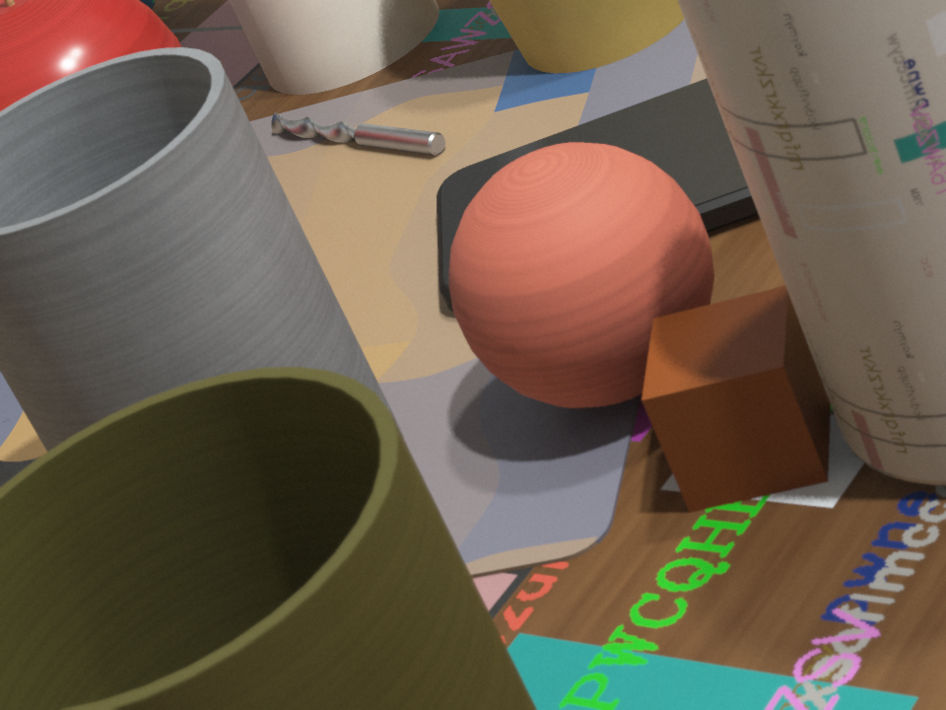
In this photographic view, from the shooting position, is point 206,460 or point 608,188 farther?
point 608,188

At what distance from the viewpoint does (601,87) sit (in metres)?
0.701

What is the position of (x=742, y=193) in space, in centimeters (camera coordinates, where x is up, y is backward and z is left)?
(3.9, -60.5, -6.6)

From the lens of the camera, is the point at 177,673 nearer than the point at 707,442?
Yes

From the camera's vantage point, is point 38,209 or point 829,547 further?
point 38,209

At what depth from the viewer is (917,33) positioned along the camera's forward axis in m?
0.434

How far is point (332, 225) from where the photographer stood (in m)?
0.695

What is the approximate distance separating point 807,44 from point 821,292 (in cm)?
5.8

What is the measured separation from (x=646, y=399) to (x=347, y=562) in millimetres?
140

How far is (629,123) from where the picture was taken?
657 millimetres

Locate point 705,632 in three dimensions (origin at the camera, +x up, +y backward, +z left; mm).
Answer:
(-54, -486, -46)

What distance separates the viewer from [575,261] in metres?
0.526

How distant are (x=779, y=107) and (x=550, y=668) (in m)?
0.124

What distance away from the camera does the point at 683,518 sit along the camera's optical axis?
51.9cm

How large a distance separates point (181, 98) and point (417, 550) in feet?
0.662

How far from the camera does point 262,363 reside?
0.537 meters

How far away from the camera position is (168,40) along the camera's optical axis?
0.733 m
